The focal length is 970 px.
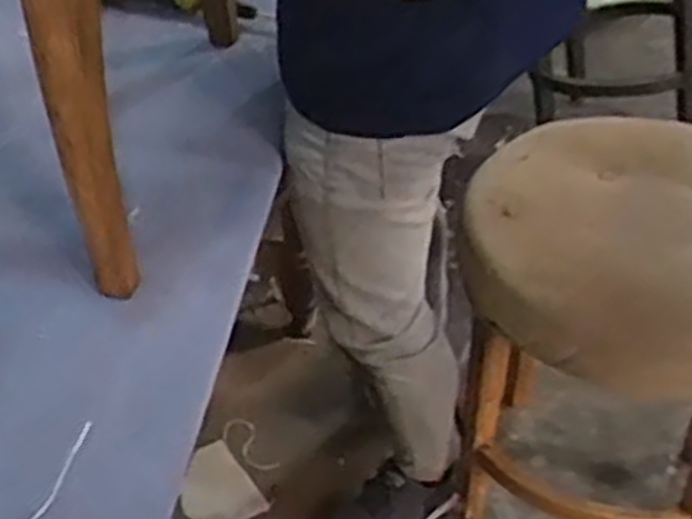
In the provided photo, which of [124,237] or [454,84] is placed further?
[454,84]

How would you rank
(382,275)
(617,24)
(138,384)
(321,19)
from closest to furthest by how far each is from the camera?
1. (138,384)
2. (321,19)
3. (382,275)
4. (617,24)

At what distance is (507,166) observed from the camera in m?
1.310

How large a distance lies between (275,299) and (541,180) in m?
0.748

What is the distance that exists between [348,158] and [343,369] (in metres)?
0.688

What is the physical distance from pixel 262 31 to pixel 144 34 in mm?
162

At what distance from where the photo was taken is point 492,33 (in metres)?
0.984

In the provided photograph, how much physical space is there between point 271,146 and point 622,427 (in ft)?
3.238

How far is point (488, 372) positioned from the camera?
1.385 metres

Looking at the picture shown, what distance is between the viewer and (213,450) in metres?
1.715

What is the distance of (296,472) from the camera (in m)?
1.616

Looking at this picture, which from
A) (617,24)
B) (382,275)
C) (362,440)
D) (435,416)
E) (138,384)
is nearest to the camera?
(138,384)

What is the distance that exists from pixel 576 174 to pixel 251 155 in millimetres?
475

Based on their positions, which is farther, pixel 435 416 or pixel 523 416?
pixel 523 416

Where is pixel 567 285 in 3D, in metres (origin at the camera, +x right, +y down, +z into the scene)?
(0.249, 0.030, 1.163)

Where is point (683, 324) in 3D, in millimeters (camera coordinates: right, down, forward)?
(365, 70, 1137)

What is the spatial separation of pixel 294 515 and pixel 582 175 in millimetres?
714

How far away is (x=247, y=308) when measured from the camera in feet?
6.343

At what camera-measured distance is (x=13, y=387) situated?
2.605 ft

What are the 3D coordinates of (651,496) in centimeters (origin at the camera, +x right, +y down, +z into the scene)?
(47.9, 37.6, 164.9)

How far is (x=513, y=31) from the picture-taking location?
104.1 centimetres

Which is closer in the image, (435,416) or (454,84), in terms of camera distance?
(454,84)

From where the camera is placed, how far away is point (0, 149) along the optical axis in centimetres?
107.3
